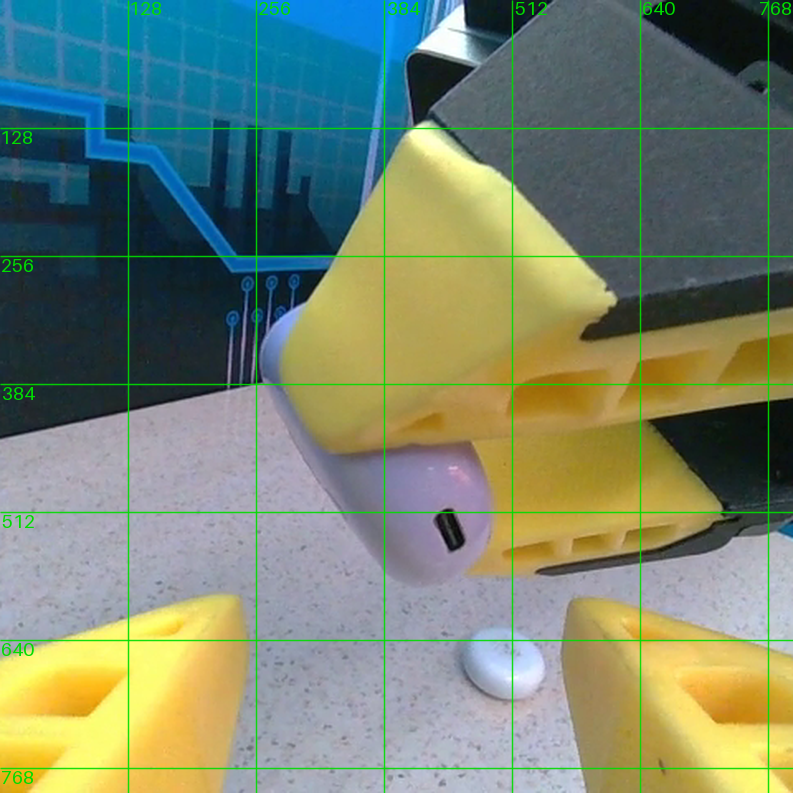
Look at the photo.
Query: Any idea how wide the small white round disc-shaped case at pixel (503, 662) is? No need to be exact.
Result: 0.05 m
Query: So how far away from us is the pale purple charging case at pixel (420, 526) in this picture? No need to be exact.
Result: 0.09 m
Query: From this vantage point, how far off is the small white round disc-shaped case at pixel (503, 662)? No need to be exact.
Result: 0.38 m
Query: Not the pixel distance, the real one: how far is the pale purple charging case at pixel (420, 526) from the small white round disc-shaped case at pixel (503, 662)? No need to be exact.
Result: 0.33 m
